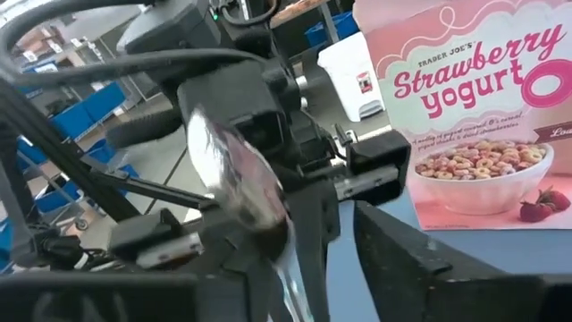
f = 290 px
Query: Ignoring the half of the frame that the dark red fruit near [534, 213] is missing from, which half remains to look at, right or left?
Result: right
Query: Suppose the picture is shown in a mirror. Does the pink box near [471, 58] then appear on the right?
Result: no
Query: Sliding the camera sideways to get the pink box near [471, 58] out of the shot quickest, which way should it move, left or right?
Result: left
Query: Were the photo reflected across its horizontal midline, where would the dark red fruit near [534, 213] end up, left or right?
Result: right
